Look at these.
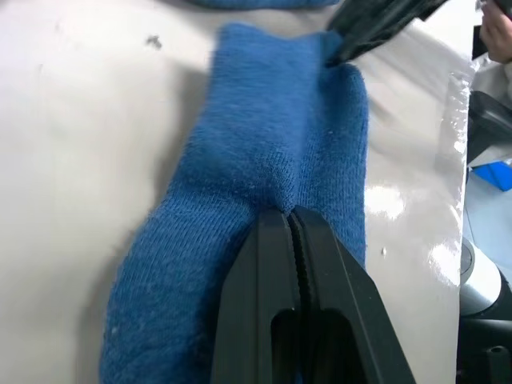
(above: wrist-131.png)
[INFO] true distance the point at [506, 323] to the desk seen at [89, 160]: 31.8cm
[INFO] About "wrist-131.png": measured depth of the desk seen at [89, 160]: 10.0cm
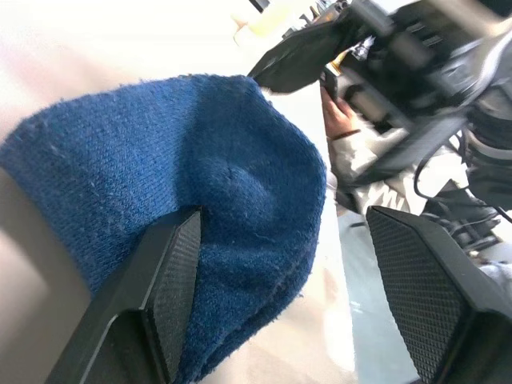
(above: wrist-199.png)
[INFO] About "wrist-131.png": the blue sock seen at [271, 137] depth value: 10.9cm
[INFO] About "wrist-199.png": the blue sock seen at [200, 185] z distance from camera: 10.2cm
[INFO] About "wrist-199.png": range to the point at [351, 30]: 15.2cm
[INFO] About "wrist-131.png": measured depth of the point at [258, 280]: 6.4cm
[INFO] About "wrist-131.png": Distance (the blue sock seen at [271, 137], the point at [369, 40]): 8.7cm
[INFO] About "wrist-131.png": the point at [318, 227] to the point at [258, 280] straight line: 2.5cm
